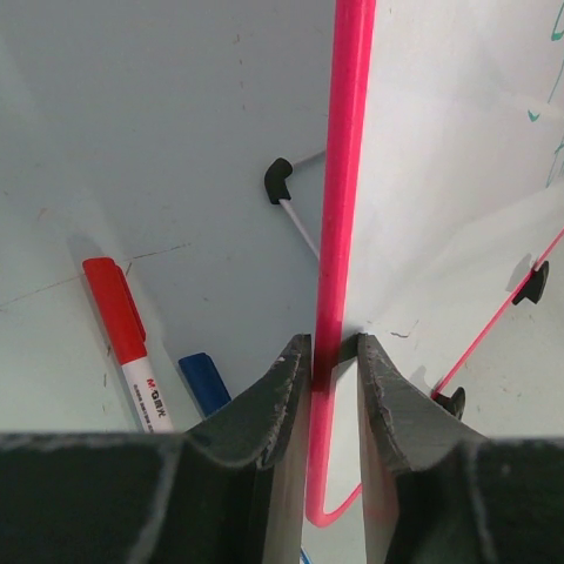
Input: Where should a text box go to avoid covering the whiteboard at pixel [474, 82], right or left?
Output: Left
Input: Is the marker at pixel [103, 273] closer to the image's right edge than to its left edge?
Output: No
Input: Which edge of the photo, right or left, is the whiteboard at pixel [474, 82] nearer to?
Output: Right
